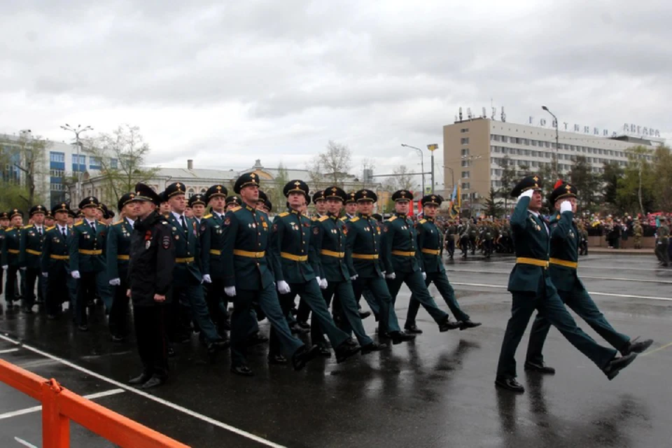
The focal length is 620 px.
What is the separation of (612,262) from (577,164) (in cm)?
5299

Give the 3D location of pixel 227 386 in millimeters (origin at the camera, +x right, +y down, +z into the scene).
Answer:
(-1112, 1674, 6348)

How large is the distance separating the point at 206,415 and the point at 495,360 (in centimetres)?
351

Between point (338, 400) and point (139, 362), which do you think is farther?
point (139, 362)

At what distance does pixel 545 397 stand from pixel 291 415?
2375 mm

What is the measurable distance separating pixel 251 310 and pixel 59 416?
160 inches

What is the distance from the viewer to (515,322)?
245 inches

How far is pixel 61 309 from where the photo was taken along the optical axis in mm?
11859

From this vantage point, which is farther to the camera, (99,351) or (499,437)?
(99,351)

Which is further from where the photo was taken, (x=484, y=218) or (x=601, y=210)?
(x=601, y=210)

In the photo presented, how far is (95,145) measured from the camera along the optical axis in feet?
174

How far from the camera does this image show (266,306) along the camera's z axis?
6852 mm

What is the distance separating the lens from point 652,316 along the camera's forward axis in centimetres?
974

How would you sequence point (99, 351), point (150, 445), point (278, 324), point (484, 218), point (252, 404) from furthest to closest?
point (484, 218) > point (99, 351) > point (278, 324) > point (252, 404) > point (150, 445)

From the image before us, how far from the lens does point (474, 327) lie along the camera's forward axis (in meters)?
9.14

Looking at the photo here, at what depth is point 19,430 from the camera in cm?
501

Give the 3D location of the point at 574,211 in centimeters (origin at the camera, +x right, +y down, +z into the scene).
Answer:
(254, -13, 657)

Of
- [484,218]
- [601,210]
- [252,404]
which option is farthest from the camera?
[601,210]

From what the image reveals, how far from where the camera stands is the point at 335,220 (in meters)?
8.10

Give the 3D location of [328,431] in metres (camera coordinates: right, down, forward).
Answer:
(-0.06, 1.66, 4.94)

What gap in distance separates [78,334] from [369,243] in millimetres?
4782

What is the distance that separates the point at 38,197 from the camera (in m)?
65.9

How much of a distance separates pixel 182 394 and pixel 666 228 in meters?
19.4
